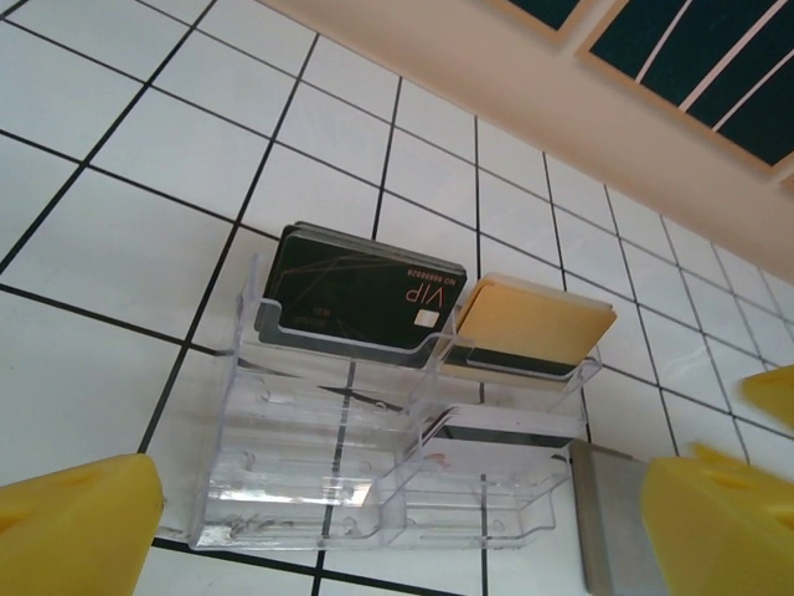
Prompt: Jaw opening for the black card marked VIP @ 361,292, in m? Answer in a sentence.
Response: The estimated width of the black card marked VIP @ 361,292 is 0.055 meters.

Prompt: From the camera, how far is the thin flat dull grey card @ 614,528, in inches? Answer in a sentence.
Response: Looking through the camera, the thin flat dull grey card @ 614,528 is about 13.0 inches away.

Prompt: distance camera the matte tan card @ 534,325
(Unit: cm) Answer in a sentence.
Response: The matte tan card @ 534,325 is at a depth of 25.2 centimeters.

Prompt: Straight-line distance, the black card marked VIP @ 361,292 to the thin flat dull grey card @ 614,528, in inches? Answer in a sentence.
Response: From the black card marked VIP @ 361,292 to the thin flat dull grey card @ 614,528 it is 10.0 inches.

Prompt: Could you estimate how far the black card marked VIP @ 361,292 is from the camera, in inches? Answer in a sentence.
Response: Measured from the camera, the black card marked VIP @ 361,292 is 8.6 inches away.

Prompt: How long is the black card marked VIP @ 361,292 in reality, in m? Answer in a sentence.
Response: End to end, the black card marked VIP @ 361,292 spans about 0.086 meters.

